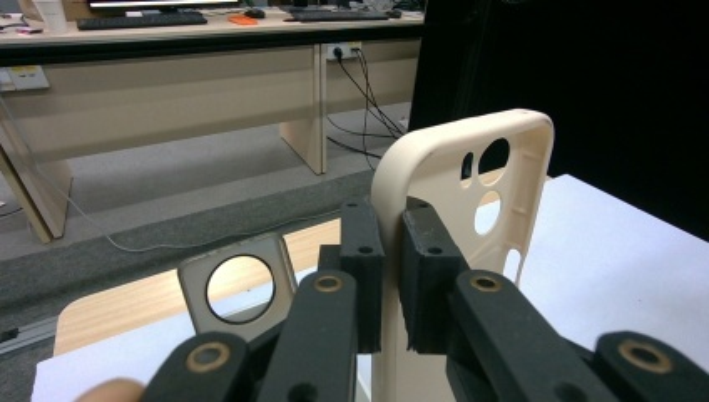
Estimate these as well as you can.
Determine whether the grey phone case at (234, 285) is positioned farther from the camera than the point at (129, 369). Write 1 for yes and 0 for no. 1
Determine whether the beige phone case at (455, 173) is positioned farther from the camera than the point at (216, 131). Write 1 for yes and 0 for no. 0
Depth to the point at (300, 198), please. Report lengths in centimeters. approximately 177.0 cm
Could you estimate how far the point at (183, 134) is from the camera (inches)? approximately 59.9 in
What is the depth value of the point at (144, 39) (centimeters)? approximately 95.8 cm
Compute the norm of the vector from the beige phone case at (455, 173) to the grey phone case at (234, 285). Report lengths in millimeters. approximately 378 mm
